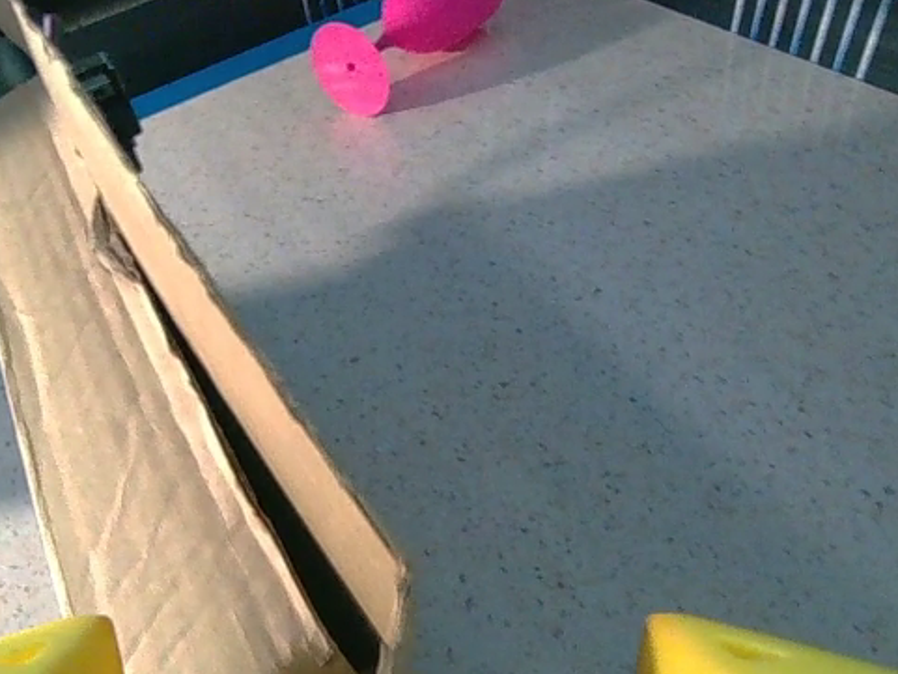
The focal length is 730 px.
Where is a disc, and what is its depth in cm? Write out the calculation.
Position in the image: (350, 66)
Opposite edges: (315, 33), (385, 103)
Span in pixels = sqrt((385 - 315)^2 + (103 - 33)^2) = 99 px
True span ≈ 7.4 cm
Distance = focal length * true span / span in pixels = 730 * 7.4 / 99 = 54.6 cm
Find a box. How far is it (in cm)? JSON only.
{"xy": [204, 525], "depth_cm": 14.3}
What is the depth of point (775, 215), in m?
0.42
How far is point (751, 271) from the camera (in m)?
0.40
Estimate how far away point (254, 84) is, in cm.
66.7
